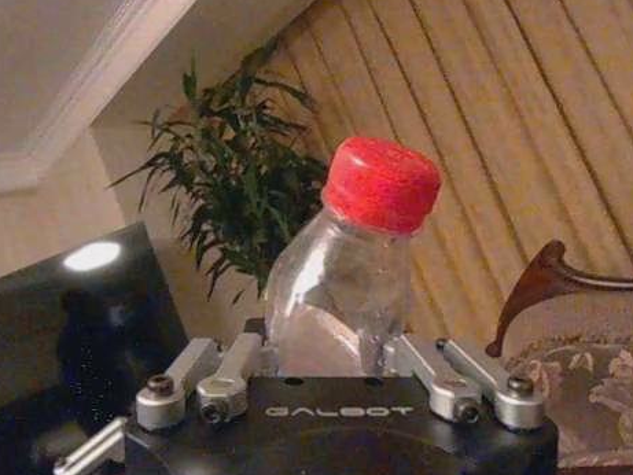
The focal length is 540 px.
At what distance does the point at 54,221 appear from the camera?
10.290ft

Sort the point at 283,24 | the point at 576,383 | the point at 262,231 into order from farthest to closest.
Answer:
the point at 283,24 > the point at 262,231 > the point at 576,383

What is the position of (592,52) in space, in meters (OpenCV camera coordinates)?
(0.997, -0.670, 1.935)

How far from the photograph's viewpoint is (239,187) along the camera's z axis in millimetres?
2157

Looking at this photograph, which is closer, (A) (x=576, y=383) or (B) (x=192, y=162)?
(A) (x=576, y=383)

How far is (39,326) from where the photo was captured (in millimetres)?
2257

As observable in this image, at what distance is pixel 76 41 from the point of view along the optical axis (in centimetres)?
223.3

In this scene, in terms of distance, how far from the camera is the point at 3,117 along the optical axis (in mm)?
2557

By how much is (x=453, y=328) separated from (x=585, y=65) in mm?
1235

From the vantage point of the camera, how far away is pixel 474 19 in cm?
216.1

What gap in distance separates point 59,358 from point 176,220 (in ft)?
3.187

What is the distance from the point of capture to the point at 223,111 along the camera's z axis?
2338mm

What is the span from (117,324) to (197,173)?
0.765m

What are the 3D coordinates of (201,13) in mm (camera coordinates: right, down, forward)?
(-478, -931, 2152)

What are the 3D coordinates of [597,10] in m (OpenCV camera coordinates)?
(0.999, -0.809, 1.891)

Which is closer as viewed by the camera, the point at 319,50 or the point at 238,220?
the point at 238,220

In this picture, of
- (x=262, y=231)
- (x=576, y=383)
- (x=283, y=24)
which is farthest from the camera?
(x=283, y=24)

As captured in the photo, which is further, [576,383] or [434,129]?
[434,129]

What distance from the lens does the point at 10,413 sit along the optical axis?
216.7 cm

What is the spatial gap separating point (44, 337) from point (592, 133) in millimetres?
2338

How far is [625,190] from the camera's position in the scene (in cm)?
198.2

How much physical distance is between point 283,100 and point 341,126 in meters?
0.373

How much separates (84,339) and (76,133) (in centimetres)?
110.3
